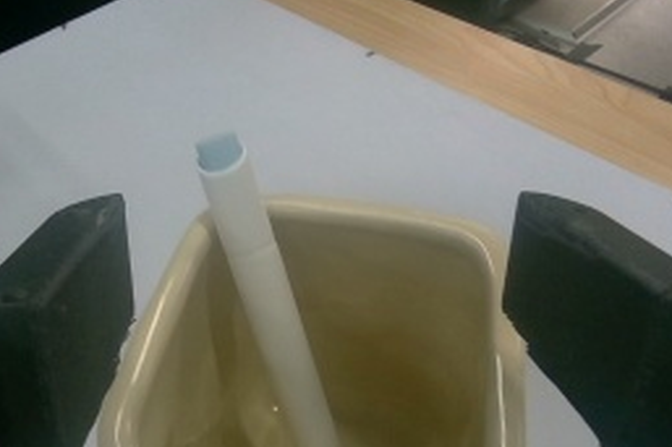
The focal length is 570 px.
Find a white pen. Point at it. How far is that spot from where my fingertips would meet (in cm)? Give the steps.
Where the fingertips would meet: at (323, 268), depth ≈ 11.2 cm
White pen: at (275, 325), depth ≈ 14.2 cm
Ahead = object depth - fingertip depth = 14.2 - 11.2 = 3.0 cm
Right of the fingertips ≈ -1.0 cm
Down from the fingertips ≈ 1.6 cm
Distance = √(ahead² + right² + down²) = √(3.0² + (-1.0)² + 1.6²) = 3.5 cm
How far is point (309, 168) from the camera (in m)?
0.309
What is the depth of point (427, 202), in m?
0.286
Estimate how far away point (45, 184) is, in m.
0.318
